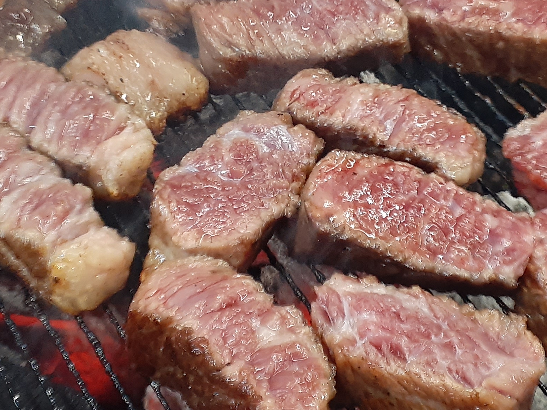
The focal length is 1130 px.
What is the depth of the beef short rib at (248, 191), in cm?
24.9
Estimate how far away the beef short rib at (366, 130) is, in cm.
28.3
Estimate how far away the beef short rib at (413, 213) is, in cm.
26.1
